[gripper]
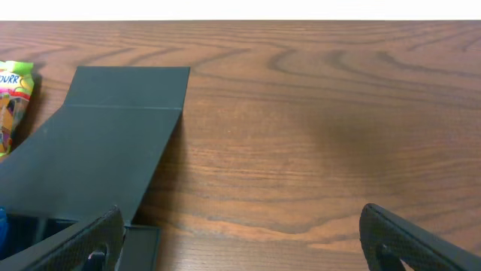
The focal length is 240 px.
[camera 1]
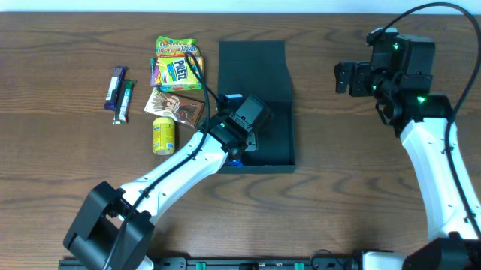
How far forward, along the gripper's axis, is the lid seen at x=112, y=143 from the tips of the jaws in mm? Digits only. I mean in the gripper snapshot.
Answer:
211
